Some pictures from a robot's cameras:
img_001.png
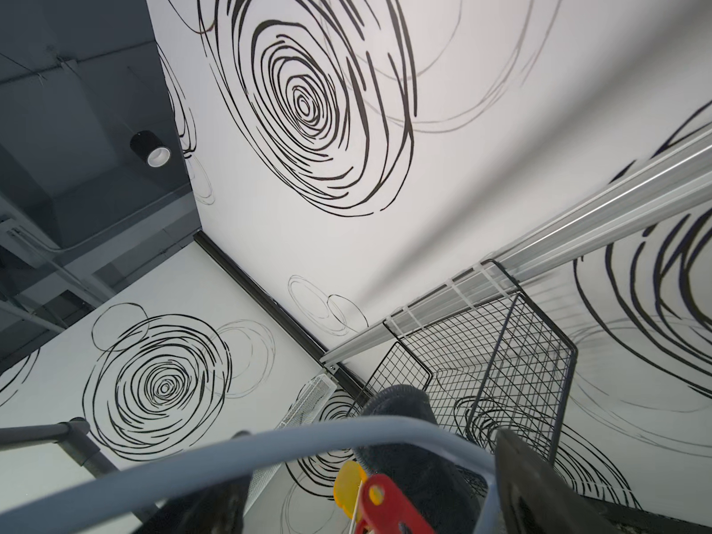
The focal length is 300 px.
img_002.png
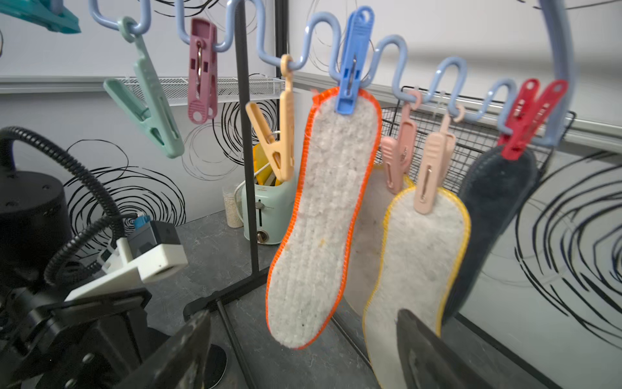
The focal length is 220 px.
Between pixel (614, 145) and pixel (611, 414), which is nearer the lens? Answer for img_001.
pixel (614, 145)
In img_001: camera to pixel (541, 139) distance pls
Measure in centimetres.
approx. 22.7 cm
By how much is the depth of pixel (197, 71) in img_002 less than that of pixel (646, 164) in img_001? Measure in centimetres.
5.2 cm
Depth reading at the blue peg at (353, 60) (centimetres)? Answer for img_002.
approx. 13.7 cm
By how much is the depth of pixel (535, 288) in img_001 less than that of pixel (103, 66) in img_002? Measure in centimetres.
18.1 cm
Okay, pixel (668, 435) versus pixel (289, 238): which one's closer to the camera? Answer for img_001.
pixel (668, 435)
